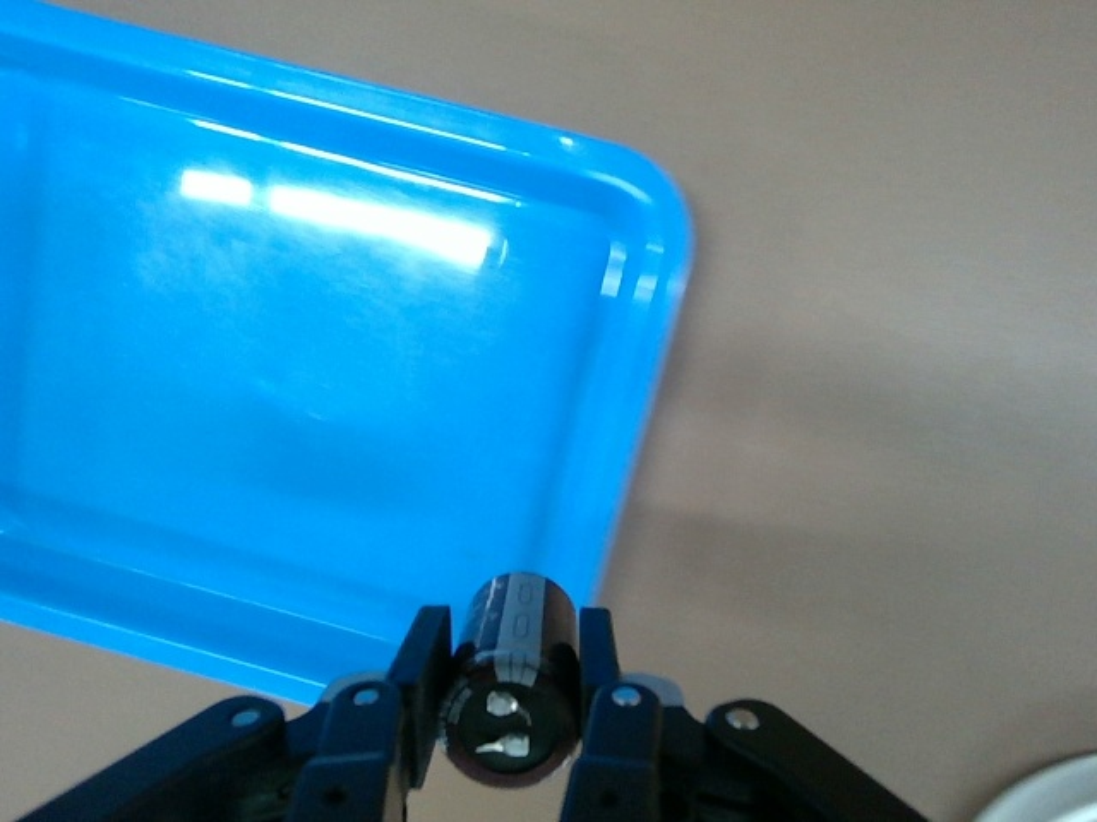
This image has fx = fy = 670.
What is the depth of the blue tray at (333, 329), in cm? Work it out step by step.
Real size ≈ 26.0 cm
Opposite edges: (213, 676), (358, 82)
Size in pixels = √((358 − 213)² + (676 − 82)²) = 611 px
Depth = focal length × real size ÷ size in pixels = 670 × 26.0 ÷ 611 = 28.5 cm
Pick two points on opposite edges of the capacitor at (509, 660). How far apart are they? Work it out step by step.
Real size ≈ 4.9 cm
Opposite edges: (509, 574), (509, 786)
Size in pixels = 786 − 574 = 212 px
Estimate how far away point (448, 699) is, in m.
0.138
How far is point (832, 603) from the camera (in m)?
0.305
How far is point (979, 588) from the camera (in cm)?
29.9
